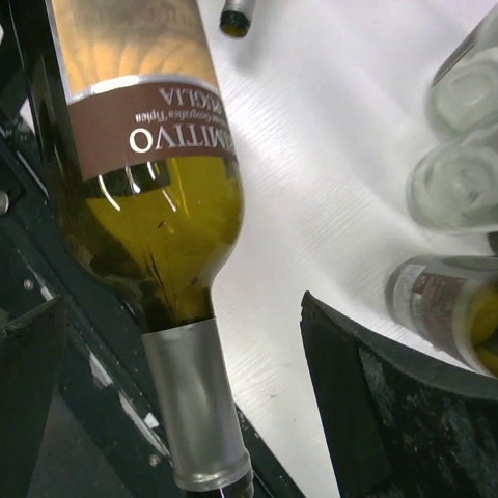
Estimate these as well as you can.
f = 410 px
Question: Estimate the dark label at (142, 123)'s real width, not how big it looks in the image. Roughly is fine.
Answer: 25 mm

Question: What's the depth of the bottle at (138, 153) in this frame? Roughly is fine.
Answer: 125 mm

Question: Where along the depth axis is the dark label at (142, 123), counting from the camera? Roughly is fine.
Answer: 126 mm

